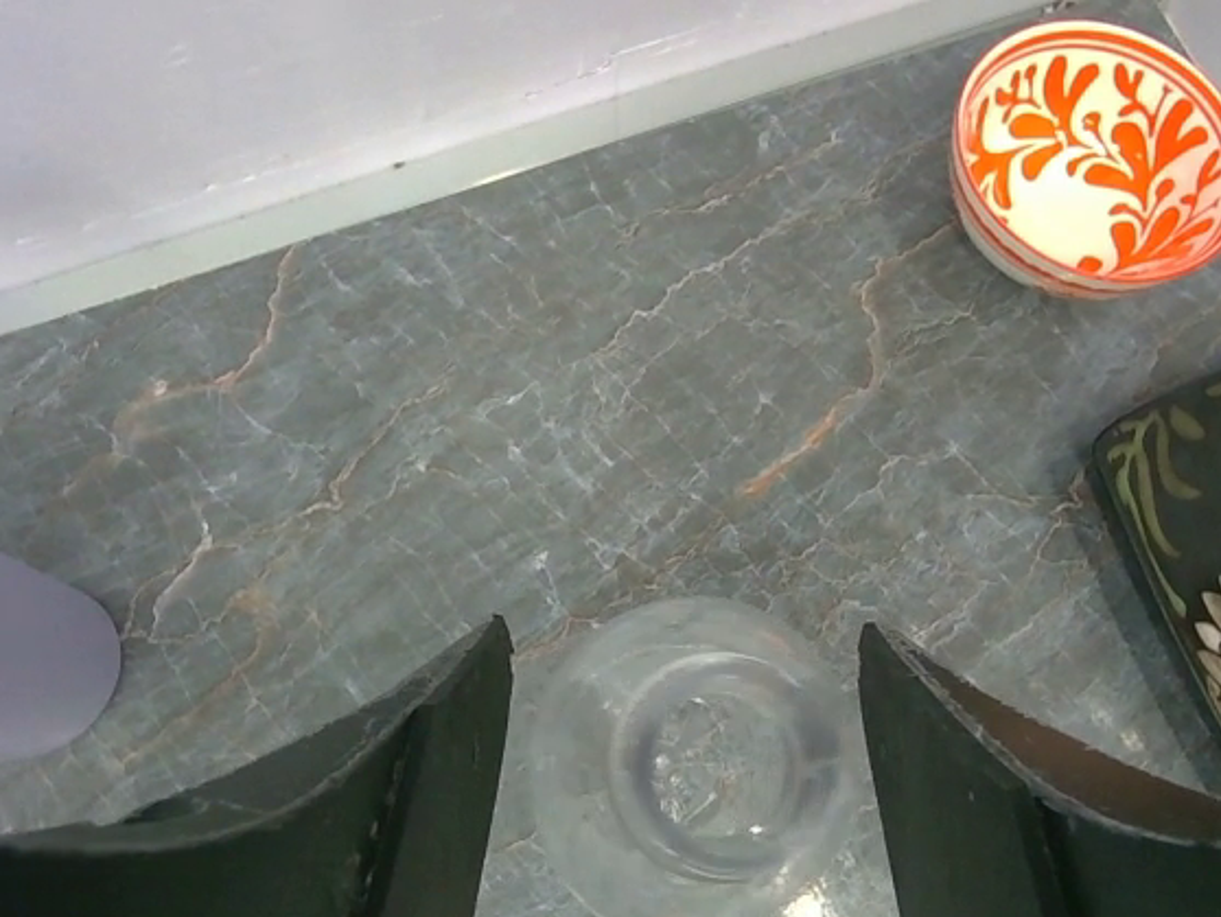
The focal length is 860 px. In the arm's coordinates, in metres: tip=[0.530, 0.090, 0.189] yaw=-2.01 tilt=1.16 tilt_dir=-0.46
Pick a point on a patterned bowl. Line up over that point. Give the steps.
Patterned bowl: pixel (1101, 154)
Spot straight below the gripper: (662, 721)
Gap right in the image ≈ 0.184 m
Gap up in the image ≈ 0.233 m
Image right, in the arm's axes = (cos(yaw), sin(yaw)) = (cos(-2.01), sin(-2.01)) = (-0.425, -0.905)
Image up, in the arm's axes = (-sin(yaw), cos(yaw)) = (0.905, -0.425)
Move = gap right × image right + gap up × image up = 0.184 × (-0.425, -0.905) + 0.233 × (0.905, -0.425) = (0.133, -0.266) m
New position = tip + move = (0.530, 0.090) + (0.133, -0.266) = (0.663, -0.176) m
Distance to move = √(0.133² + (-0.266)²) = 0.297 m
Lined up to begin with (within 0.02 m)? 0.297 ≥ 0.02, so no
